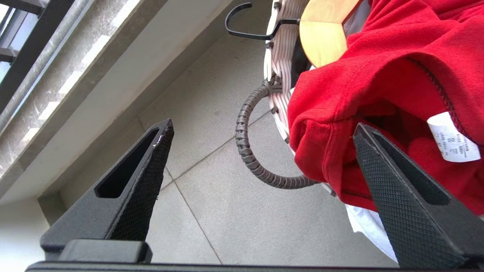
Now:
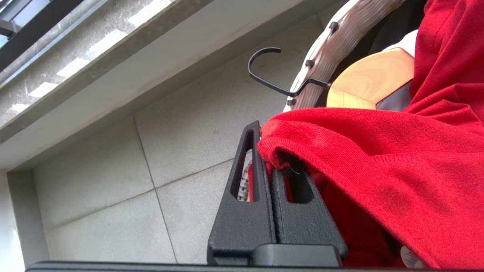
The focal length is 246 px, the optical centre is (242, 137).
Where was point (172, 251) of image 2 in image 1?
[203, 233]
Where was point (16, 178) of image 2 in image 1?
[46, 202]
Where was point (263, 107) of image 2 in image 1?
[255, 78]
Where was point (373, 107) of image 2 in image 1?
[341, 26]
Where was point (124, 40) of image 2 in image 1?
[112, 39]
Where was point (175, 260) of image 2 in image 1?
[208, 241]
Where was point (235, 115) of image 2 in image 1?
[231, 93]
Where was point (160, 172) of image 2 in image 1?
[175, 163]
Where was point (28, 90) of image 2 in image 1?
[39, 110]
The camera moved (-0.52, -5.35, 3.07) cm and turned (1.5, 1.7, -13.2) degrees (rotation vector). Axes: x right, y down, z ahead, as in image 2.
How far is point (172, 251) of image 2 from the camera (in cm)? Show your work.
In image 1: (203, 233)
Lens distortion: small
Corrected for the turn = (203, 233) rotated by (-1.5, -1.7, 13.2) degrees = (173, 229)
Disparity in y = 229 − 251 = -22 px
Pixels from centre = 229 − 137 = 92 px
Depth = (focal length × move down − pixels from centre × move ahead) ÷ disparity = (246 × (-5.35) − 92 × 3.07) ÷ (-22) = (-1316.1 − 282.44) ÷ (-22) = -1598.54 ÷ (-22) = 72.7 cm
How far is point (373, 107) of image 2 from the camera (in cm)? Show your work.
In image 1: (341, 26)
Lens distortion: small
Corrected for the turn = (341, 26) rotated by (-1.5, -1.7, 13.2) degrees = (353, 59)
Disparity in y = 59 − 107 = -48 px
Pixels from centre = 59 − 137 = -78 px
Depth = (focal length × move down − pixels from centre × move ahead) ÷ disparity = (246 × (-5.35) − (-78) × 3.07) ÷ (-48) = (-1316.1 − (-239.46)) ÷ (-48) = -1076.64 ÷ (-48) = 22.4 cm
